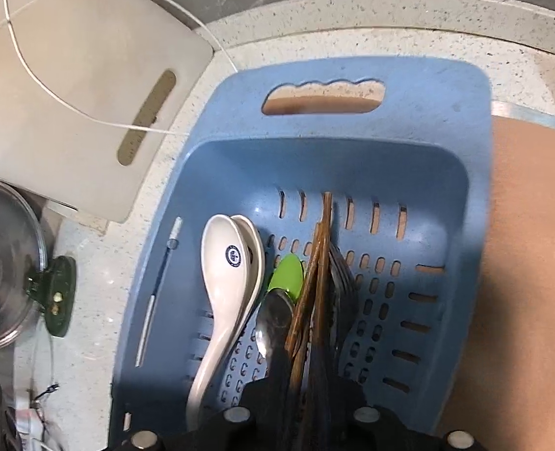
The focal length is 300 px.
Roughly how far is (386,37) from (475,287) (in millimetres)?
278

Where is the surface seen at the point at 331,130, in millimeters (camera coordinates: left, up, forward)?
(-25, 47, 143)

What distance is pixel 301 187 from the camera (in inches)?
8.07

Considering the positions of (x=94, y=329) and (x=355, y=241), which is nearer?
(x=355, y=241)

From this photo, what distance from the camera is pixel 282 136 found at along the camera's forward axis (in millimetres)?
157

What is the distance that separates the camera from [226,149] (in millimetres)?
187

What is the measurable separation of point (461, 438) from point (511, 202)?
0.461 ft

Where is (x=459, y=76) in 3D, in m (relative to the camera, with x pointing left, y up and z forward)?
(-0.088, 0.080, 0.120)

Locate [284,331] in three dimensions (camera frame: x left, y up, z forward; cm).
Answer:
(-0.4, -6.2, 17.2)

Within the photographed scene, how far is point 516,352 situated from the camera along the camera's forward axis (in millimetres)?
108

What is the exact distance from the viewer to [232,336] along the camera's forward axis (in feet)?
0.645

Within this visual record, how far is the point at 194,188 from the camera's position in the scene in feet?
0.652

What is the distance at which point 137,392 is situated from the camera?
17.0cm

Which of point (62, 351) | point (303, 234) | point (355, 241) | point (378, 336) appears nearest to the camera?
point (378, 336)

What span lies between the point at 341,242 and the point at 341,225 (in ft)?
0.038

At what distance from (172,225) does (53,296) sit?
379mm

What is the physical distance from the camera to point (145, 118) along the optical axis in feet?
1.116

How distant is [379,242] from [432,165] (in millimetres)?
72

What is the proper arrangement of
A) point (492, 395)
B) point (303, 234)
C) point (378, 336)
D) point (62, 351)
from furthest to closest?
point (62, 351) > point (303, 234) > point (378, 336) > point (492, 395)

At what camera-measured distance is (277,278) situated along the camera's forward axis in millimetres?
204

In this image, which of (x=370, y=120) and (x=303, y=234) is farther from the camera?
(x=303, y=234)

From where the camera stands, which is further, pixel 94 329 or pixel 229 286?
pixel 94 329

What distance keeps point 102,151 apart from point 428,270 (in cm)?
34.9
